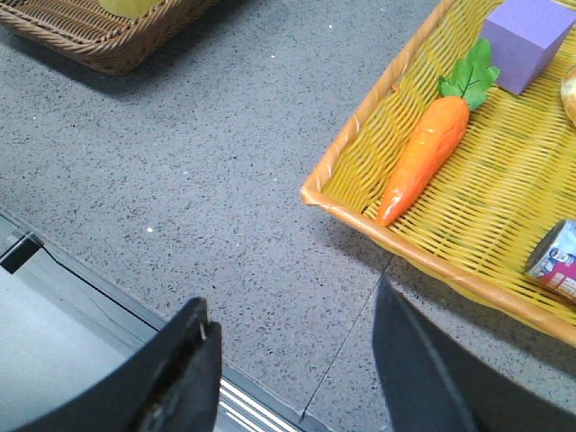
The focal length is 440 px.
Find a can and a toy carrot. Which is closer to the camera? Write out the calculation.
Can: at (551, 265), depth ≈ 29.5 cm
Toy carrot: at (441, 128), depth ≈ 36.7 cm
Depths: 29.5 < 36.7
Closer to the camera: can
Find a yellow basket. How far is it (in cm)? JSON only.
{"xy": [471, 233], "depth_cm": 35.2}
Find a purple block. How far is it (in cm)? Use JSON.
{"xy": [526, 31], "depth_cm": 39.0}
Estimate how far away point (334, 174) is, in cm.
31.7
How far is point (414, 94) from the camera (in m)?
0.399
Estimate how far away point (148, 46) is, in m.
0.449
